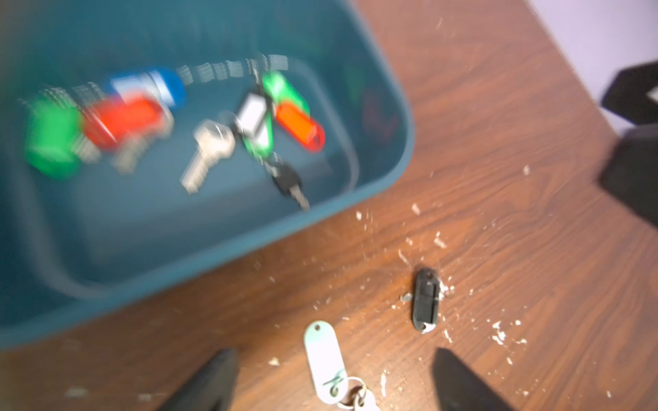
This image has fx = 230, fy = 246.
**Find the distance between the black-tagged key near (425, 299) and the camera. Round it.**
roughly 8 inches

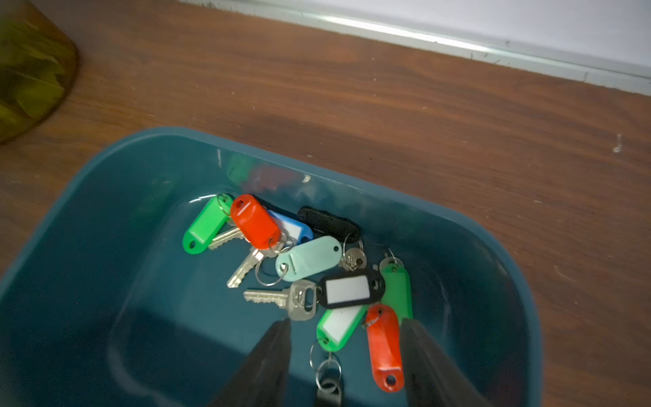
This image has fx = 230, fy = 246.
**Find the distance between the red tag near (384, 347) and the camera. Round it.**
roughly 6 inches

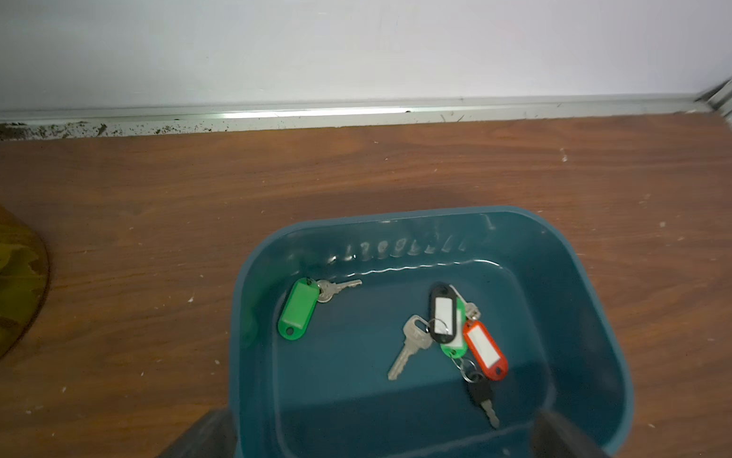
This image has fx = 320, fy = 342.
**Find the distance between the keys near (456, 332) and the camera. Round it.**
roughly 10 inches

